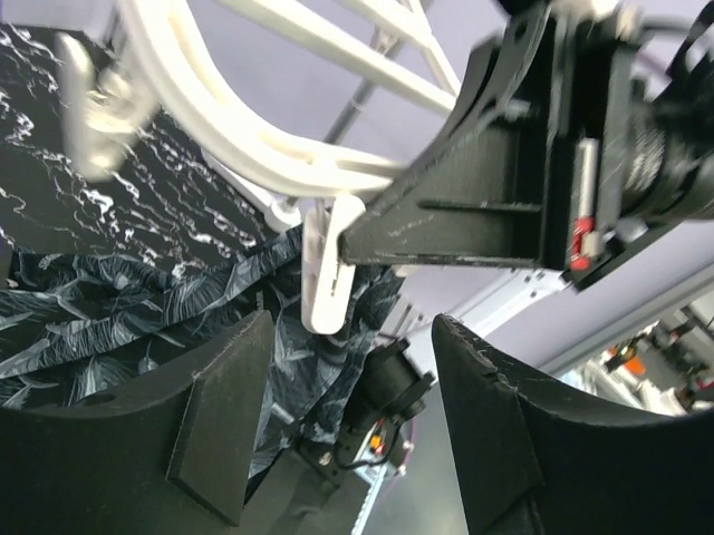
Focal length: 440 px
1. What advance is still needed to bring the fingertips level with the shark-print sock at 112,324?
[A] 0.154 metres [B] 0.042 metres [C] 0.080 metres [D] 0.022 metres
[A] 0.154 metres
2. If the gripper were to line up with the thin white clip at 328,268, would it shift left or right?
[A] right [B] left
[B] left
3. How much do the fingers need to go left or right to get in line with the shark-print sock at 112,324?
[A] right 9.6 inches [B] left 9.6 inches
[B] left 9.6 inches
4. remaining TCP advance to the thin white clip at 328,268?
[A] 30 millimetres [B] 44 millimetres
[A] 30 millimetres
